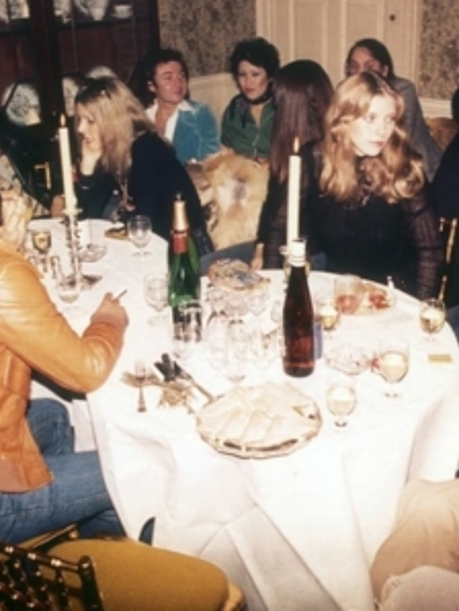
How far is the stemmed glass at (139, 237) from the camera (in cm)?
278.2
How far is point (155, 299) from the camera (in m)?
2.240
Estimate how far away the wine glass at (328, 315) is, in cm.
209.4
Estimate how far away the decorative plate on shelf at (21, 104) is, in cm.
495.3
